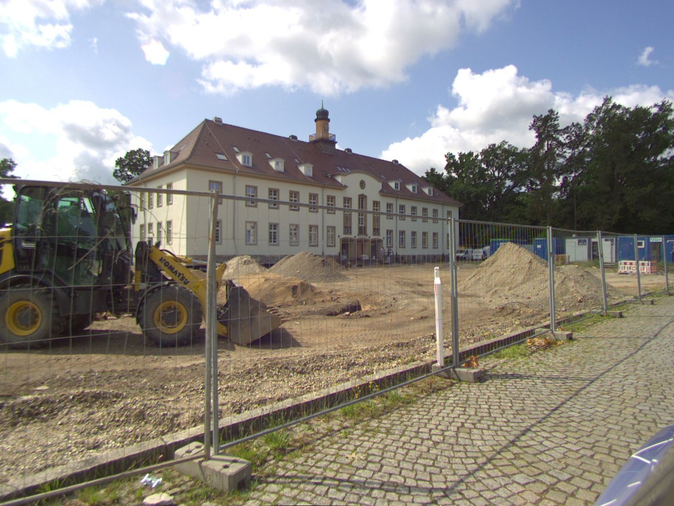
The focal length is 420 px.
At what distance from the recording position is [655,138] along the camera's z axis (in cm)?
5640

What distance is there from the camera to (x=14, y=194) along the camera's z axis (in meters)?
6.19

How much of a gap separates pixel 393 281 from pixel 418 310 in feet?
45.3

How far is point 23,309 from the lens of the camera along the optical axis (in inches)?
241

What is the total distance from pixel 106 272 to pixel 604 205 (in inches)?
2712

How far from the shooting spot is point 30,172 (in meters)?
2.30

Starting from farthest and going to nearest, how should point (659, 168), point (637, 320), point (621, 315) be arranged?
point (659, 168) → point (621, 315) → point (637, 320)

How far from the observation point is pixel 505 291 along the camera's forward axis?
17493mm

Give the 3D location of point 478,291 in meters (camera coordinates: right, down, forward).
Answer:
(6.29, 1.62, 19.15)

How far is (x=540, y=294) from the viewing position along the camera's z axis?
15729 millimetres

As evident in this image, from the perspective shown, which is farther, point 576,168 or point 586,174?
point 576,168

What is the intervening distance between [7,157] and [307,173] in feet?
113

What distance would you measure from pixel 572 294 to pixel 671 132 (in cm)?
7092

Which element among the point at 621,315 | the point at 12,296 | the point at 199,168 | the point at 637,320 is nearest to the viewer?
the point at 12,296

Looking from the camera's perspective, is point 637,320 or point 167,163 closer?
point 637,320

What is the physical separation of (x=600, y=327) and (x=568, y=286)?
7.20 meters

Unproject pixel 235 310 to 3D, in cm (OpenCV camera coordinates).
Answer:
(-168, 91, 682)

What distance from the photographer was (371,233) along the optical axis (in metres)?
57.7

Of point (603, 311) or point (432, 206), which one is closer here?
point (603, 311)

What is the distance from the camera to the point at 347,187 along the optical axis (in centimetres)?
5419

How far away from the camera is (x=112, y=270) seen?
6.52m

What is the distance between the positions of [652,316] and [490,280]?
917 cm

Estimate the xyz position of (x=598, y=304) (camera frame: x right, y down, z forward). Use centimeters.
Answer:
(667, 127, 1120)
